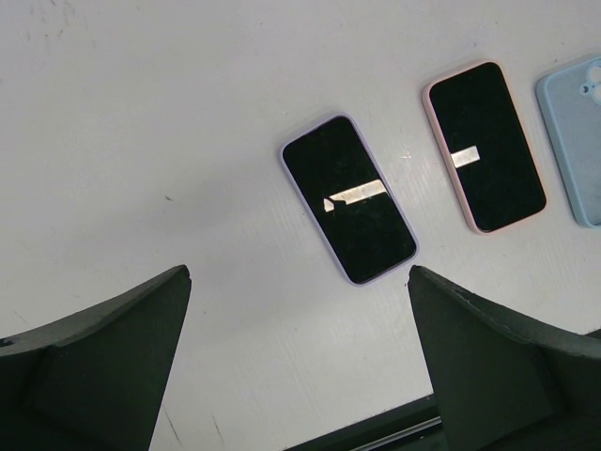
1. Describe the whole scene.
Two dark-screened phones with lilac and pink edges lie on a scuffed white surface, with a light blue phone or phone case partly in view at the right edge. Two dark gripper fingers reach in from the bottom corners. Bright reflections show on both dark screens.
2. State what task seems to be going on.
Probably picking up a phone
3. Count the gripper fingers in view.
Two
4. Tell me how much farther the gripper must advance to line up with the lilac-edged phone at (349, 199).
Approximately 15.3 cm.
